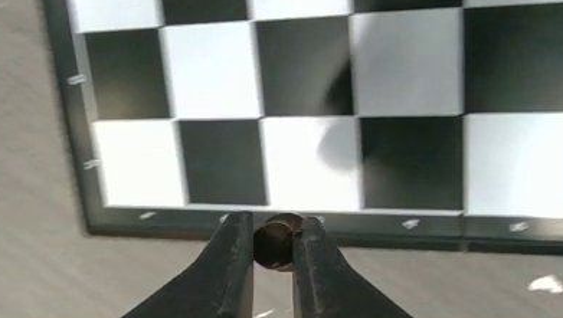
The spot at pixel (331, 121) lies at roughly 20 centimeters from the camera.
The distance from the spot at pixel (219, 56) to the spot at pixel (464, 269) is 11 centimeters.
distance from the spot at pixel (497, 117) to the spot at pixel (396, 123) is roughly 3 centimeters
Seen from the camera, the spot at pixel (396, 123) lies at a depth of 19 centimeters.
